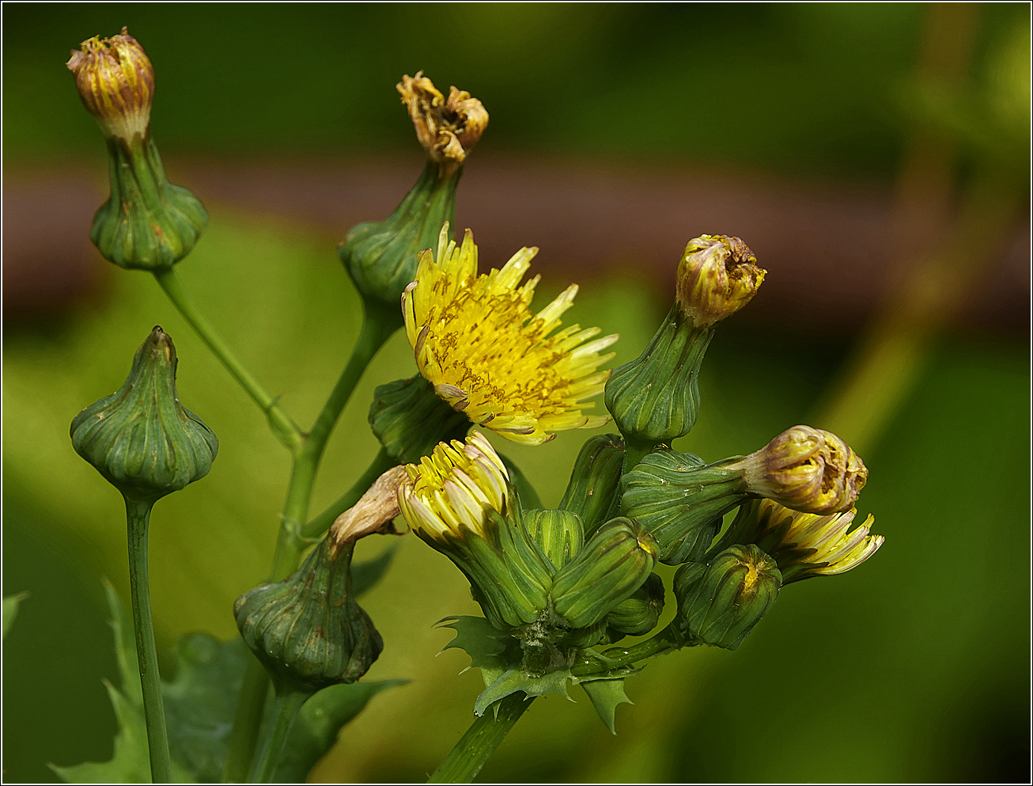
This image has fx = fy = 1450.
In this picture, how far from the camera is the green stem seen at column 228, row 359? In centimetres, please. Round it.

I'd say 11 cm.

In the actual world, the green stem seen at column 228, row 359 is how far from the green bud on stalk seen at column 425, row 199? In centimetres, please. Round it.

2 cm or so.

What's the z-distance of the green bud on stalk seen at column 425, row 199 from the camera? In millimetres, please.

Depth: 109 mm.

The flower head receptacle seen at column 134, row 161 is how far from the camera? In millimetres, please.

Somewhere near 108 mm.

